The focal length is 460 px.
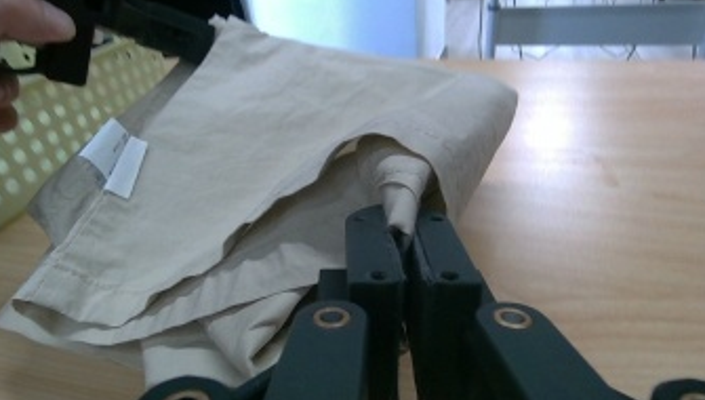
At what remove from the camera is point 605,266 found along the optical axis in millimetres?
230

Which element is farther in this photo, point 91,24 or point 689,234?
point 689,234

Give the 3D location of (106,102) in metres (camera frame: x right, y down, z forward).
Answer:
(-0.208, -0.082, 0.389)

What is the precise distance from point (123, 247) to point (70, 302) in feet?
0.08

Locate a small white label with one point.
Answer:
[114,156]

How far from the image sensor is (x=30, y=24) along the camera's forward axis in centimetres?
18.7

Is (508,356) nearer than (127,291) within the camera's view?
Yes

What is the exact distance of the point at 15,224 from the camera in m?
0.32

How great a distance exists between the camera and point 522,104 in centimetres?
41.4

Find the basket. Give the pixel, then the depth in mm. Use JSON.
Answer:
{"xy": [36, 146], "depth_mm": 332}

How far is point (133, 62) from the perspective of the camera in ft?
1.36

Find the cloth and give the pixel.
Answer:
(268, 165)

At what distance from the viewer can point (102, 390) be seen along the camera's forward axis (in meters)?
0.19

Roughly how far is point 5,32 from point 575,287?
0.895 feet

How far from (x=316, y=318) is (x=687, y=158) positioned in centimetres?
34.0

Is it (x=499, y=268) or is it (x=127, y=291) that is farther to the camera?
(x=499, y=268)

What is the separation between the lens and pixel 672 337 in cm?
19.0

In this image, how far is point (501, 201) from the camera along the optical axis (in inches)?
11.30

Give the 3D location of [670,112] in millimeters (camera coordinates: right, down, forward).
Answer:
(259, -71, 372)

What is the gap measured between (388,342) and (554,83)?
0.44 m
